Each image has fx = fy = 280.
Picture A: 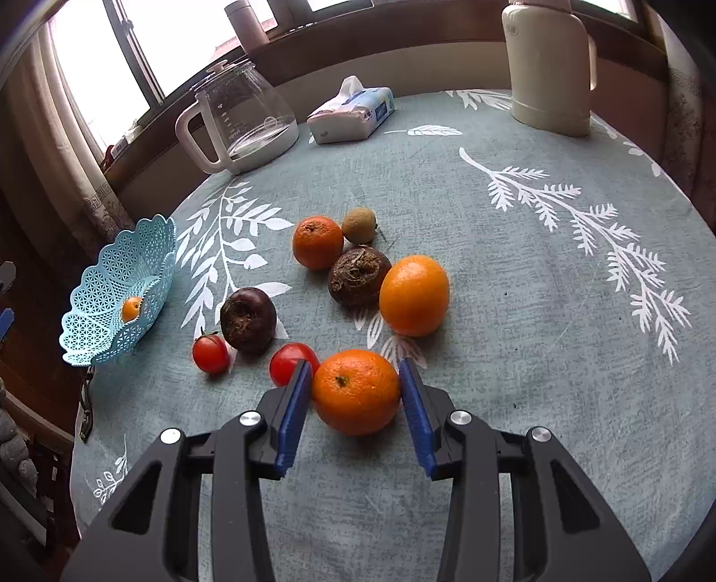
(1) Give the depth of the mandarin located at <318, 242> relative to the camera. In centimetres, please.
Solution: 18.7
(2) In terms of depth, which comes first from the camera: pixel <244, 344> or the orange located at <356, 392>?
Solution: orange located at <356, 392>
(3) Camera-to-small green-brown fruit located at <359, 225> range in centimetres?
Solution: 19.6
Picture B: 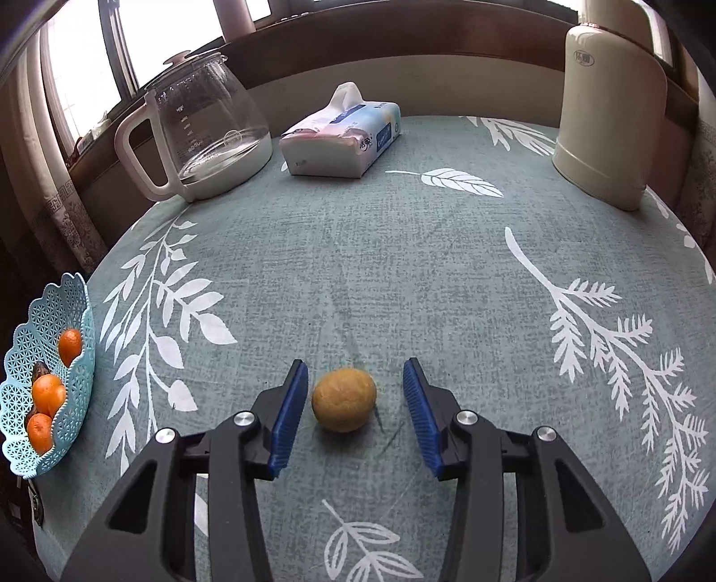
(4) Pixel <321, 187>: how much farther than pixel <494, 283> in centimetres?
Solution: 10.2
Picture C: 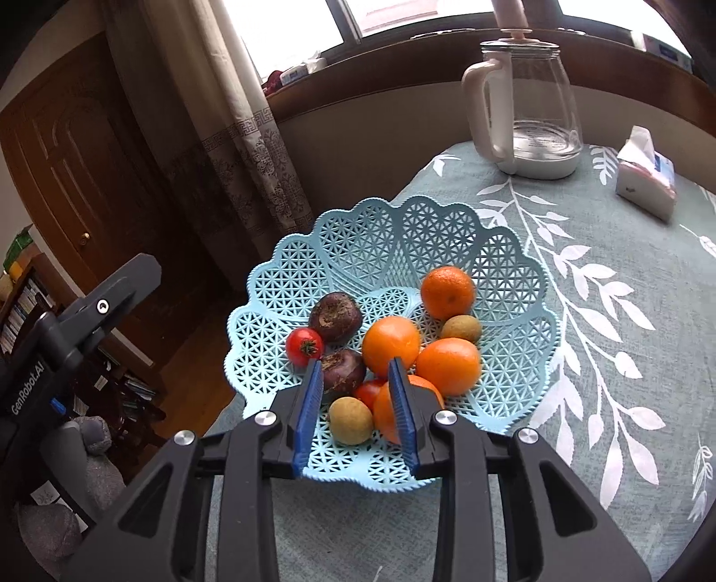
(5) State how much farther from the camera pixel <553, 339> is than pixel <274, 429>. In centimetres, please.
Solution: 4.6
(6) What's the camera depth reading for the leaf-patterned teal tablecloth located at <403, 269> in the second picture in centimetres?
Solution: 16.4
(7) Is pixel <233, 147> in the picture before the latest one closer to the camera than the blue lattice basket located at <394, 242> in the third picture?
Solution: Nope
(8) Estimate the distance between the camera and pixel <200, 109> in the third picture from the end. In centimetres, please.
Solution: 31.2
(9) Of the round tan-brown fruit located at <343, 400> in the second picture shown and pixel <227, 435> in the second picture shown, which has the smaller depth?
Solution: pixel <227, 435> in the second picture shown
